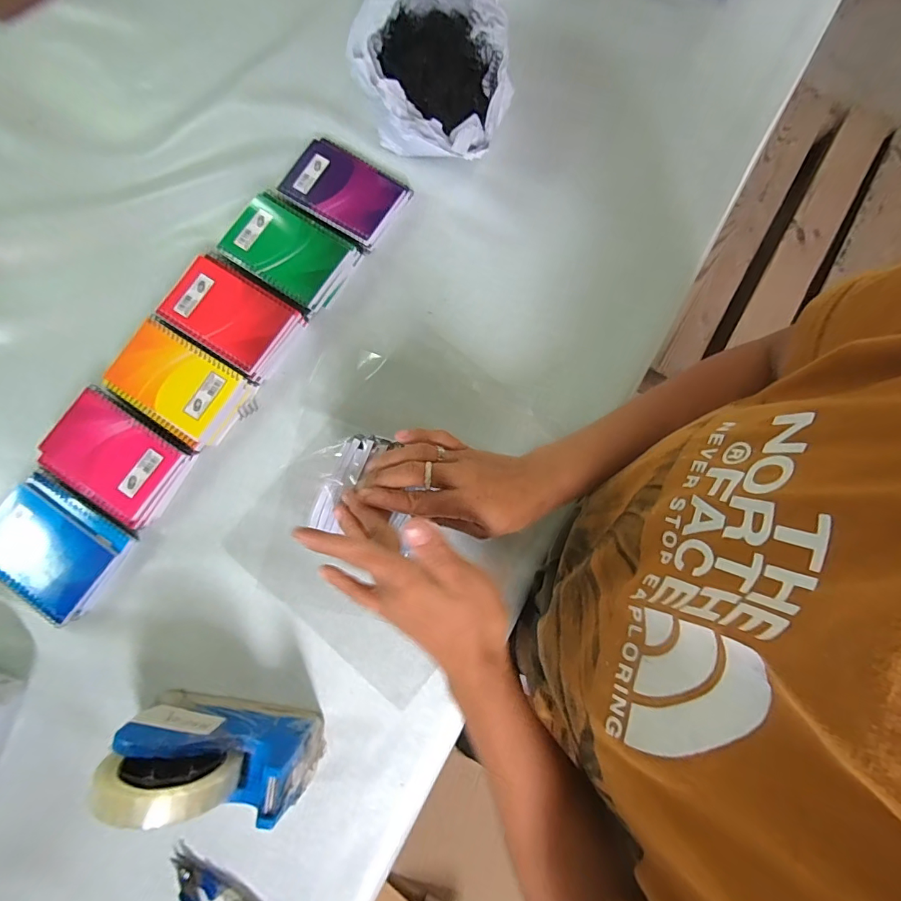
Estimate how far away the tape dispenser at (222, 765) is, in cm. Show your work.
Endpoints: (97, 767), (318, 765)
Real size ≈ 18.8 cm
Size in the image = √((318 − 97)² + (767 − 765)²) = 221 px
Focal length ≈ 440 px
Depth = focal length × real size / size in the image = 440 × 18.8 / 221 = 37.4 cm
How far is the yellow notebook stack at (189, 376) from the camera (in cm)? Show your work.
Endpoints: (124, 347), (235, 423)
Real size ≈ 14.7 cm
Size in the image = √((235 − 124)² + (423 − 347)²) = 135 px
Depth = focal length × real size / size in the image = 440 × 14.7 / 135 = 47.9 cm
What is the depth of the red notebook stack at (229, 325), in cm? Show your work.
Endpoints: (176, 282), (282, 352)
Real size ≈ 14.1 cm
Size in the image = √((282 − 176)² + (352 − 282)²) = 127 px
Depth = focal length × real size / size in the image = 440 × 14.1 / 127 = 48.9 cm
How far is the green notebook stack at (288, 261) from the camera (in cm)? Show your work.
Endpoints: (239, 215), (343, 284)
Real size ≈ 14.4 cm
Size in the image = √((343 − 239)² + (284 − 215)²) = 125 px
Depth = focal length × real size / size in the image = 440 × 14.4 / 125 = 50.7 cm
